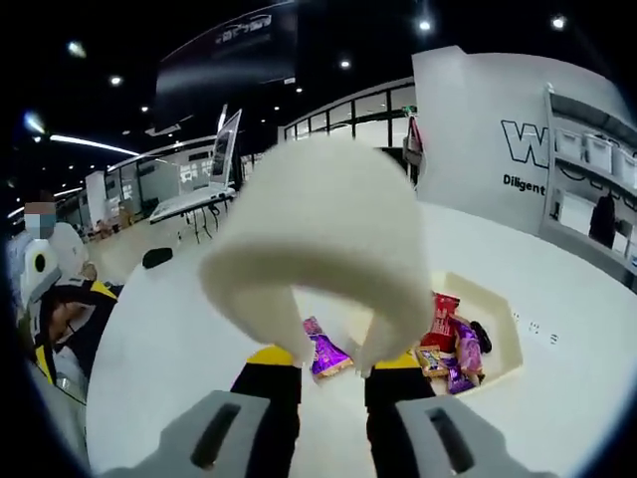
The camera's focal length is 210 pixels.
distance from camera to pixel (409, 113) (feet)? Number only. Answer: 8.7
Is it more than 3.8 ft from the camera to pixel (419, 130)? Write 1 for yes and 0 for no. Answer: 1
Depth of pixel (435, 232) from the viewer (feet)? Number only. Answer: 1.8
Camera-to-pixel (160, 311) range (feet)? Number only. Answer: 0.8
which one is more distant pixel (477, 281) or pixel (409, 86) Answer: pixel (409, 86)
